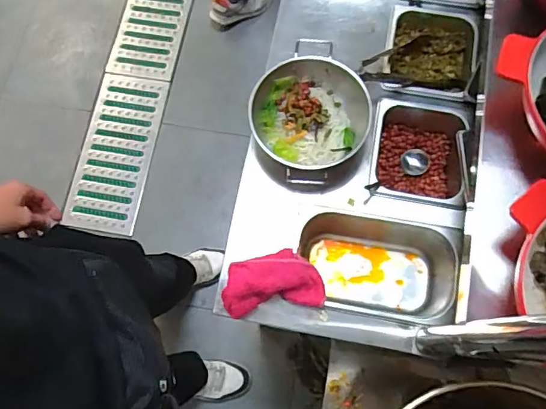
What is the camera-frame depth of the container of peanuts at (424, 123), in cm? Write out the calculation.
Opposite edges: (420, 102), (420, 202)
Physical size across the view ≈ 17.0 cm
Size in pixels = 202 − 102 = 100 px
Focal length ≈ 480 px
Depth = focal length × physical size / size in pixels = 480 × 17.0 / 100 = 81.6 cm
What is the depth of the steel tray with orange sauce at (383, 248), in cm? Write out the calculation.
Opposite edges: (297, 250), (457, 279)
Physical size across the view ≈ 26.5 cm
Size in pixels = √((457 − 297)² + (279 − 250)²) = 163 px
Depth = focal length × physical size / size in pixels = 480 × 26.5 / 163 = 78.0 cm
